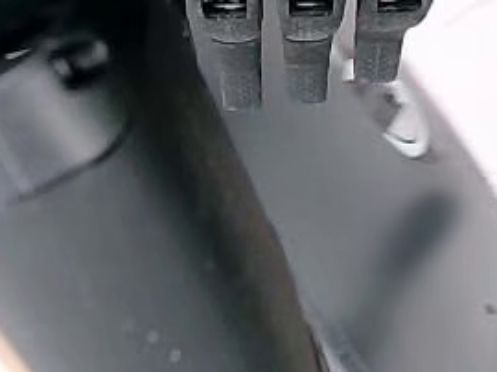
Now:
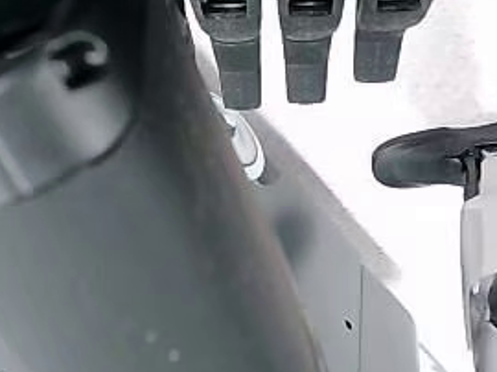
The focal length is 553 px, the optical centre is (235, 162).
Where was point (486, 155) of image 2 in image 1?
out of view
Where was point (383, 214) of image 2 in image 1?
out of view
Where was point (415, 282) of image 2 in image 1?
out of view
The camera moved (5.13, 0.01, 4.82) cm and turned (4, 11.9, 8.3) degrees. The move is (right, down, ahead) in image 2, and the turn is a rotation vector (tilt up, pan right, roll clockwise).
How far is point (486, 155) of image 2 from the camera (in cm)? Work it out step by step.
Match in image 1: out of view, so can't triangulate
Depth ≈ 62.7 cm
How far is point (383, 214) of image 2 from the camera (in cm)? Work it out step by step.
Match in image 1: out of view, so can't triangulate
Depth ≈ 70.8 cm
